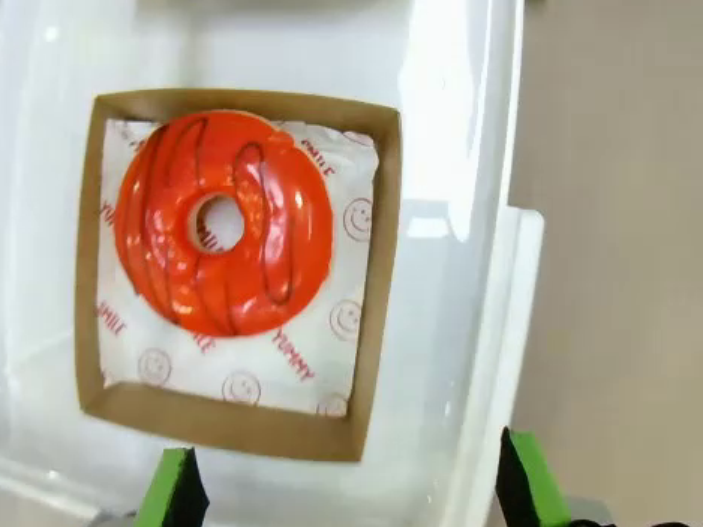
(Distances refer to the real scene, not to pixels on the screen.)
### How far apart, point to point, are pixel <242, 23> and pixel <239, 376>?
approximately 16.5 centimetres

### Check whether the distance from the camera to pixel <272, 451> exceeds 10 centimetres.
yes

### What is the direct line distance between pixel <487, 159> and pixel <272, 451>?
approximately 15.3 centimetres

### Now find how far pixel <117, 322> is from pixel <474, 443>.
approximately 17.2 centimetres

### Estimate the camera's range to pixel <487, 159>.
approximately 22.3 centimetres

### Could you estimate how far pixel <239, 376> is from the camera?
approximately 24.5 centimetres

